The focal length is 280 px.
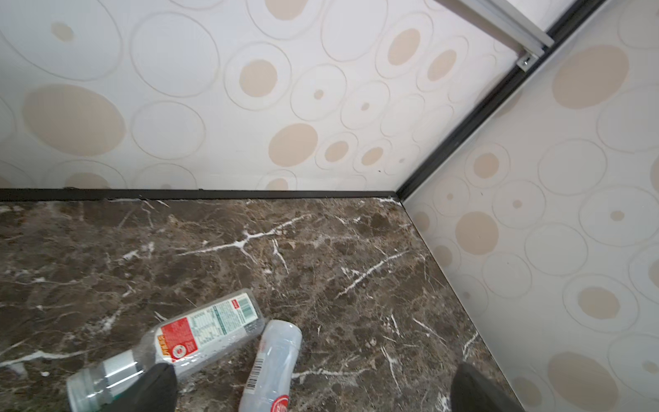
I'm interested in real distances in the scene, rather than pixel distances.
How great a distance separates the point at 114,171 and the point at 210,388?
345 mm

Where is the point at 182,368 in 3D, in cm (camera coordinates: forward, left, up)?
(29.2, 16.4, -17.0)

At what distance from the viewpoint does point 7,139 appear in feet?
1.088

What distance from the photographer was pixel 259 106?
1.517ft

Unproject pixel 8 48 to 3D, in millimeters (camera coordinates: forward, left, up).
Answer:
(277, 334, 153)

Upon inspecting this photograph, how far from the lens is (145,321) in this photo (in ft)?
1.122

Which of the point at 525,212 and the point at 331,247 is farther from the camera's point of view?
the point at 525,212

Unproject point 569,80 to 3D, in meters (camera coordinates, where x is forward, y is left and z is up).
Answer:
(0.595, -0.473, 0.231)

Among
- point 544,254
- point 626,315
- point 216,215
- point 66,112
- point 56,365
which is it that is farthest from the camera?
point 544,254

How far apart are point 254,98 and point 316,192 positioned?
0.916 feet

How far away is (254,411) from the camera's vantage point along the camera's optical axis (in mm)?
306

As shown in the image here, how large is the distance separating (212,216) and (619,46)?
77.9 centimetres

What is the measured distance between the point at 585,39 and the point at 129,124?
0.818 meters

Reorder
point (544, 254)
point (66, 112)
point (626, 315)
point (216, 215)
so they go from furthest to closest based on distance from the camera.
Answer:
point (544, 254)
point (626, 315)
point (216, 215)
point (66, 112)

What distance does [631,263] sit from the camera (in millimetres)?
527

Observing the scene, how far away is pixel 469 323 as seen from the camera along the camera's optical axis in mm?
656

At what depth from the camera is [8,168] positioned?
35.4 centimetres

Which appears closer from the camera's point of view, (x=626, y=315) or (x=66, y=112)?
(x=66, y=112)

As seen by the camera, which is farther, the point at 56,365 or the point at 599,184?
the point at 599,184

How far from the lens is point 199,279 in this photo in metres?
0.408

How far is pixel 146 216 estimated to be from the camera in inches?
16.68

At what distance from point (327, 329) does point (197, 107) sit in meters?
0.393

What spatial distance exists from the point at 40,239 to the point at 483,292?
869 millimetres
